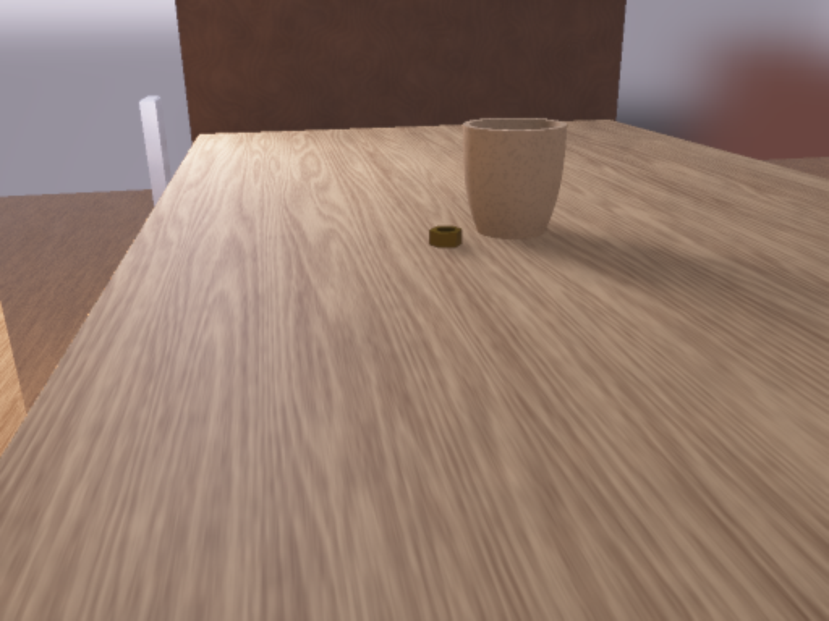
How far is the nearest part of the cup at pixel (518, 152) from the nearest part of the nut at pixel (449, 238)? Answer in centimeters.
2.0

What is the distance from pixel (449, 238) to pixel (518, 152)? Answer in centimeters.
7.0

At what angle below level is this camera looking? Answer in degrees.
21

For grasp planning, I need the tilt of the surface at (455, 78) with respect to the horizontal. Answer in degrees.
90

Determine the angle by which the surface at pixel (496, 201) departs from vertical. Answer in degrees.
11

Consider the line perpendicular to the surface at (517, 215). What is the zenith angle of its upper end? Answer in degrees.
75

